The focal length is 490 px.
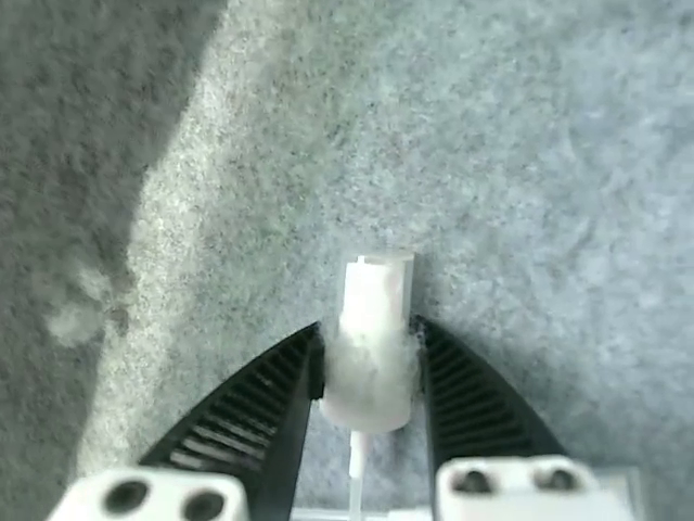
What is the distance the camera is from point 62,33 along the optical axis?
0.148 meters

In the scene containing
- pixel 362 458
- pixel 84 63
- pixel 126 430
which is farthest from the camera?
pixel 126 430

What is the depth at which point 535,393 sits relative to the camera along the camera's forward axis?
0.110 meters

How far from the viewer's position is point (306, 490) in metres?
0.142

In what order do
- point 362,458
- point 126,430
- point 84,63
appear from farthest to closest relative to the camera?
point 126,430, point 84,63, point 362,458

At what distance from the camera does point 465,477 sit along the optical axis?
74 millimetres

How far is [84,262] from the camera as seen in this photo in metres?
0.164

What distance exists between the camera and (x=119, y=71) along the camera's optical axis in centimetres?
14.2

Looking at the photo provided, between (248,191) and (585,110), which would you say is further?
(248,191)

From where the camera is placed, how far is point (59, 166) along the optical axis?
0.525 feet

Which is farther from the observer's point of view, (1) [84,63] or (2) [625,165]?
(1) [84,63]

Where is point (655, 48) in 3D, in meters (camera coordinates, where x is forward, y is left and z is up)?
(0.088, -0.056, 0.038)

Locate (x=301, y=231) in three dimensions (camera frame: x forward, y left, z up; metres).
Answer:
(0.127, 0.012, 0.007)

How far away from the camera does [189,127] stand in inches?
5.33

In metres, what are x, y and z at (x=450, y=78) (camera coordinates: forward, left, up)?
(0.104, -0.022, 0.038)

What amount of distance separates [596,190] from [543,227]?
0.47 inches

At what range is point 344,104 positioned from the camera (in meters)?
0.115

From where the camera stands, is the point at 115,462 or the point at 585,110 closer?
the point at 585,110

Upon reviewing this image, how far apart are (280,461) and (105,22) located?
13.0cm

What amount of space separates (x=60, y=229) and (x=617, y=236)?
0.165 metres

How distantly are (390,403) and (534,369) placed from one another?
0.033 meters

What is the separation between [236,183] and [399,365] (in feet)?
0.216

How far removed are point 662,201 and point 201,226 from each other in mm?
112
